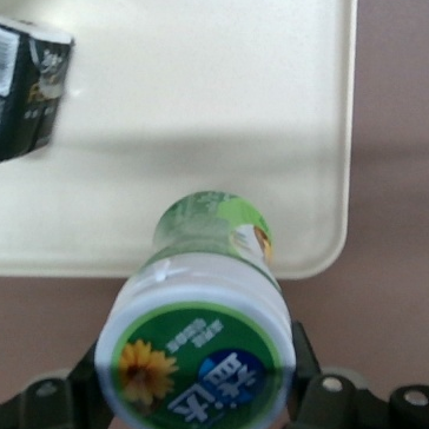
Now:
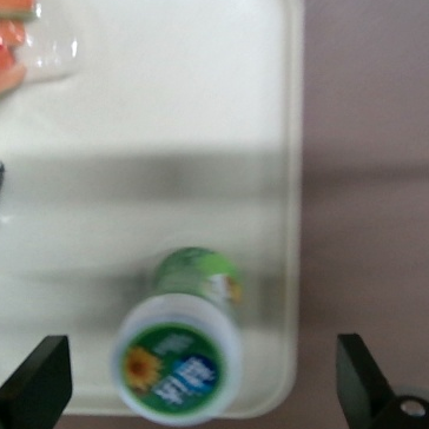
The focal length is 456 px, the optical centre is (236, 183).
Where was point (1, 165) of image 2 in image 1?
[72, 38]
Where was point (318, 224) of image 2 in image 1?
[373, 91]
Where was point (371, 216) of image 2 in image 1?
[424, 82]
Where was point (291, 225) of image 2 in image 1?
[347, 91]
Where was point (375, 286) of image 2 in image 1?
[425, 152]
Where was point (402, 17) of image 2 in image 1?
out of view
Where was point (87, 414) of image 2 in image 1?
hidden
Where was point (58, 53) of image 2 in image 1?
out of view
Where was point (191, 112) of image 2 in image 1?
out of view
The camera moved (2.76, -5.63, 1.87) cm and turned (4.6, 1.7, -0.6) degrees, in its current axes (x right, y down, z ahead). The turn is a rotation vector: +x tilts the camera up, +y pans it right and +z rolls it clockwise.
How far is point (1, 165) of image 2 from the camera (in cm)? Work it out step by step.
In image 1: (72, 38)
Lens distortion: small
Without the rotation = (72, 38) rotated by (-4.6, -1.7, 0.6) degrees = (62, 74)
Shift in y = 74 − 165 = -91 px
Pixels from centre = 74 − 183 = -109 px
Depth = (focal length × move down − pixels from centre × move ahead) / shift = (456 × (-5.63) − (-109) × 1.87) / (-91) = (-2567.28 − (-203.83)) / (-91) = -2363.45 / (-91) = 26.0 cm
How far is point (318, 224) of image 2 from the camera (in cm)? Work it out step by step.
In image 1: (373, 91)
Lens distortion: small
Without the rotation = (373, 91) rotated by (-4.6, -1.7, 0.6) degrees = (357, 131)
Shift in y = 131 − 224 = -93 px
Pixels from centre = 131 − 183 = -52 px
Depth = (focal length × move down − pixels from centre × move ahead) / shift = (456 × (-5.63) − (-52) × 1.87) / (-93) = (-2567.28 − (-97.24)) / (-93) = -2470.04 / (-93) = 26.6 cm
